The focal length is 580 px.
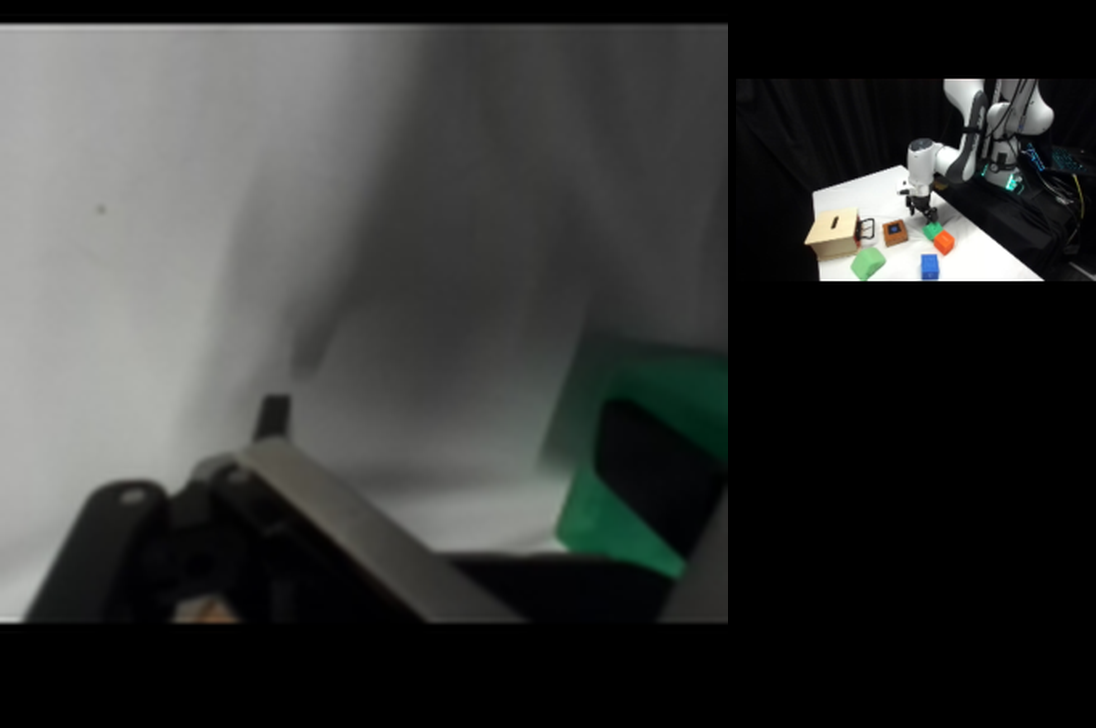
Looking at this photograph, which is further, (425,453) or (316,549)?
(425,453)

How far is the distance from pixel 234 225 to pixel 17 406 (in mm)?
94

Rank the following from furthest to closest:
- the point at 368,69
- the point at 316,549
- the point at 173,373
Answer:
the point at 173,373 > the point at 368,69 > the point at 316,549

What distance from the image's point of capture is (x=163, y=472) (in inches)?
7.47

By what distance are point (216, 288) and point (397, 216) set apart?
2.27 inches

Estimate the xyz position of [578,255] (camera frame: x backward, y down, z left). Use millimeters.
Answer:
(-168, -32, -61)

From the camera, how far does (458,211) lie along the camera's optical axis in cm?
16.4

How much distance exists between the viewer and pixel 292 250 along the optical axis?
0.166 metres

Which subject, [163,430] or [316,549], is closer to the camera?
[316,549]

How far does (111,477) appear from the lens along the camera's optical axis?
0.623 ft

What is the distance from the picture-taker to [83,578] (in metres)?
0.081

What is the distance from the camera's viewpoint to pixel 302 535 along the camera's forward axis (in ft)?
0.305

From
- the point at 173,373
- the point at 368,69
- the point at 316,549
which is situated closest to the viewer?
the point at 316,549

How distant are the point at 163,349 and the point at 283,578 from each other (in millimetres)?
103

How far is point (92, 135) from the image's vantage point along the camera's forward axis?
15.5 centimetres

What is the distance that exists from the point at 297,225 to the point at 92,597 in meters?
0.113

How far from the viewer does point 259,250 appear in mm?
166

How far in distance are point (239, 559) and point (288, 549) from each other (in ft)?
0.044

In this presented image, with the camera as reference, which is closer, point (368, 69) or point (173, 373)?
point (368, 69)

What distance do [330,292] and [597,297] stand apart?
0.078 m

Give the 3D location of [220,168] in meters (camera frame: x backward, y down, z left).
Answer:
(-0.158, -0.055, 0.041)

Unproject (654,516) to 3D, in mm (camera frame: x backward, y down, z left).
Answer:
(-130, 33, -62)

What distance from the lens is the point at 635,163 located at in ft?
0.525
